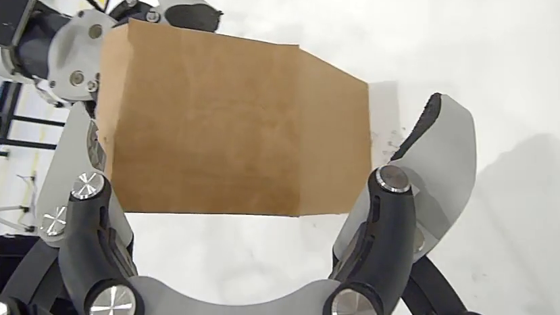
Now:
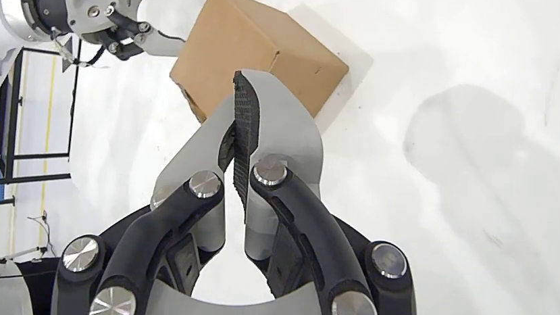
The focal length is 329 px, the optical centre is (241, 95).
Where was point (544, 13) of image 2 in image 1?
out of view
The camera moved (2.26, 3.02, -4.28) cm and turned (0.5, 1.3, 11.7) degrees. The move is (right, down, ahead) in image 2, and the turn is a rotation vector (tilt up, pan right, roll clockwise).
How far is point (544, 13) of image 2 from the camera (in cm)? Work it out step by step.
In image 1: out of view, so can't triangulate
Estimated depth ~ 15.1 cm
